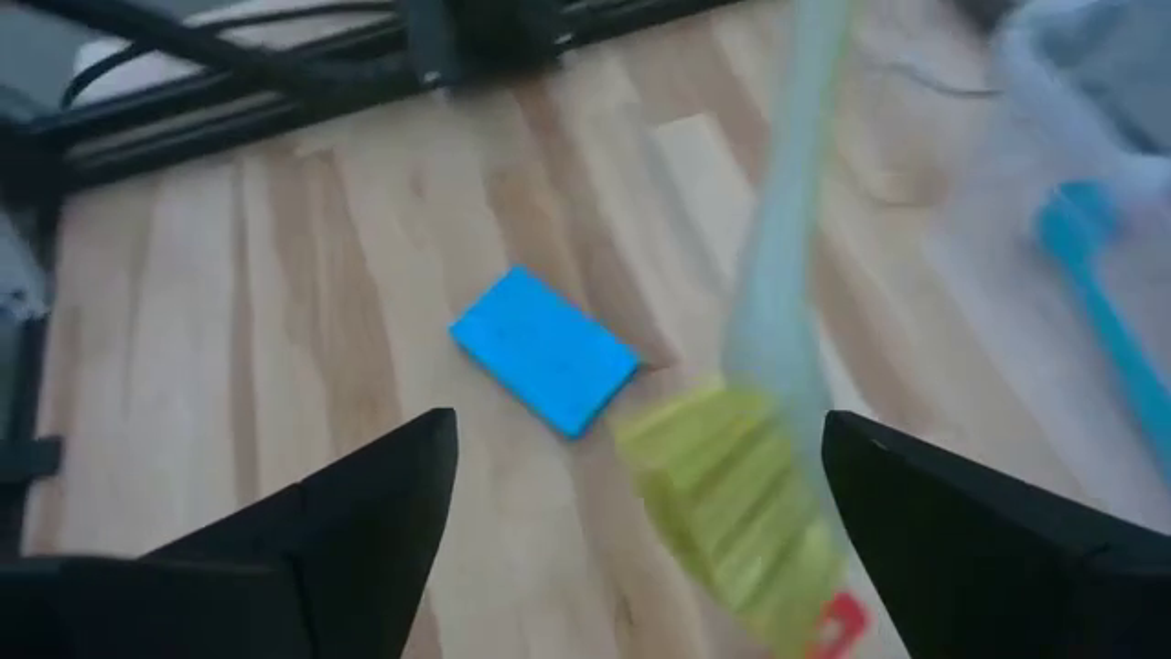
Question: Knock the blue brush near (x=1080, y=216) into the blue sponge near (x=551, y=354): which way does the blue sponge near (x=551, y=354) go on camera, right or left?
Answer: left

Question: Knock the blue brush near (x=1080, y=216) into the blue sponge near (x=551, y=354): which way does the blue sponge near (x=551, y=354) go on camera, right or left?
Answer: left

